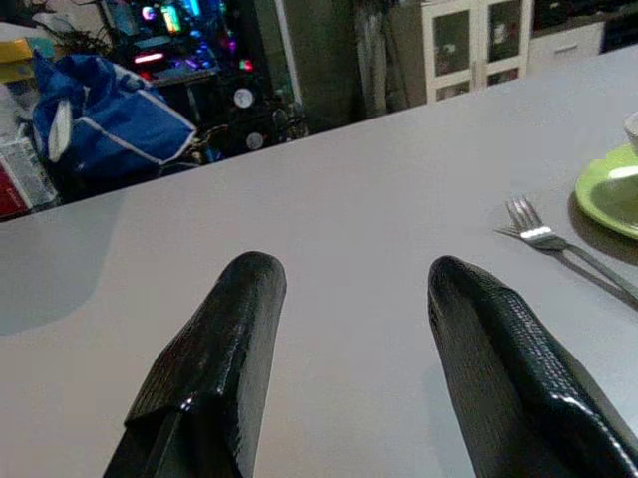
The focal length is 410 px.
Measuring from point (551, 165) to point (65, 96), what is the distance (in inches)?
32.26

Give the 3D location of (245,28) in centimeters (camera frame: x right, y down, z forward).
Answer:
(-22.0, -59.7, 116.1)

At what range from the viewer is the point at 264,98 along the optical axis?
3.502 ft

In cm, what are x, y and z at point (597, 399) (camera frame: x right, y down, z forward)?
(3.9, 2.3, 5.7)

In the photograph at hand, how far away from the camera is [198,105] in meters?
1.06

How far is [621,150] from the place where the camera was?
0.42 meters

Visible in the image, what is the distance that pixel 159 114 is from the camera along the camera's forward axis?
32.63 inches

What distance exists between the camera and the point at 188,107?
1.06 meters

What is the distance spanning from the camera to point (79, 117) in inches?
30.68

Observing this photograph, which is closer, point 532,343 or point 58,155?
point 532,343

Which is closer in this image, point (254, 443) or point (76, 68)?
point (254, 443)

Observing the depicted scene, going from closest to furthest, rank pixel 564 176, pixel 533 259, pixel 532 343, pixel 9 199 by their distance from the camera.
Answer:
pixel 532 343, pixel 533 259, pixel 564 176, pixel 9 199

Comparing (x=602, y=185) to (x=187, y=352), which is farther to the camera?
(x=602, y=185)

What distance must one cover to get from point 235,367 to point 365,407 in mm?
192

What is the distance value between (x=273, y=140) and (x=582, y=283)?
0.87 metres

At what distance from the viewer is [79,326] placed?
0.36 m

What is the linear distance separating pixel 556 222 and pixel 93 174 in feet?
2.59

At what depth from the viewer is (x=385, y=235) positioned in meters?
0.40

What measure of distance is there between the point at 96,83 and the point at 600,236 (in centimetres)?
86.3

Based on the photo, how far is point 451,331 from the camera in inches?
3.46

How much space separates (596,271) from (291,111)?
29.96 inches

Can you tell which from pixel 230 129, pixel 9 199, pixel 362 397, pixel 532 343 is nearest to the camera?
pixel 532 343

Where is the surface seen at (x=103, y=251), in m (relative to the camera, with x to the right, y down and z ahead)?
(-0.269, 0.018, 0.496)
